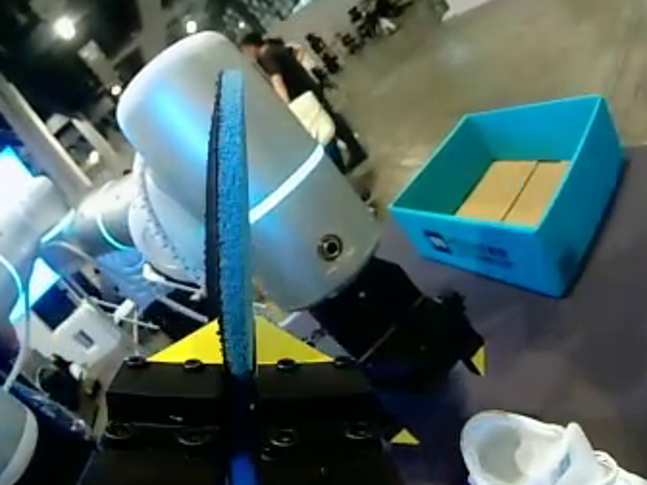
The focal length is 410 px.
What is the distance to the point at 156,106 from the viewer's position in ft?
0.690

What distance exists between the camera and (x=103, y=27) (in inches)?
220.63

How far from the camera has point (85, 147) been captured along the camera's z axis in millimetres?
6272

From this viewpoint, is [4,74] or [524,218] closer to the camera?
[524,218]

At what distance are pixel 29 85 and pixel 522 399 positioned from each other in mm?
7450

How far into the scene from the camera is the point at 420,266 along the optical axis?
2.741ft

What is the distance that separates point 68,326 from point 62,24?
15.779 ft

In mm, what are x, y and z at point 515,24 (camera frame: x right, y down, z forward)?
(2277, -2260, 3705)

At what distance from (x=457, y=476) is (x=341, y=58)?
7493 millimetres

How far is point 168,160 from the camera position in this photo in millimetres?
224

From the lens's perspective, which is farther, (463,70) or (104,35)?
(104,35)

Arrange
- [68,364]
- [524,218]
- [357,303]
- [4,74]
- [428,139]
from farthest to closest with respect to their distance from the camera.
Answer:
1. [4,74]
2. [68,364]
3. [428,139]
4. [524,218]
5. [357,303]

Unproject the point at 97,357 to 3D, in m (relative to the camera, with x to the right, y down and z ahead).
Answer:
(-2.667, 1.527, 4.302)

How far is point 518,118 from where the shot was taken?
2.363 ft

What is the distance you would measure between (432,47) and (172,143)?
5955 millimetres

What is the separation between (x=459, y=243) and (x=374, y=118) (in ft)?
14.085

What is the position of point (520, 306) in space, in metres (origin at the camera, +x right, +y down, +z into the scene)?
(0.310, 0.110, 0.579)

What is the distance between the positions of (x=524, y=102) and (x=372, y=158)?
1.644 metres

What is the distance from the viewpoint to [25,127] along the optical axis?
501.1cm

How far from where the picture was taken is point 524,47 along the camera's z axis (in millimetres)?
3121

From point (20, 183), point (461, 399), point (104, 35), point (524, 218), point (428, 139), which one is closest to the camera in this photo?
point (461, 399)

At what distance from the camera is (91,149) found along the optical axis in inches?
248.58

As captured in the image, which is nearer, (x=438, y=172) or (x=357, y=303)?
(x=357, y=303)
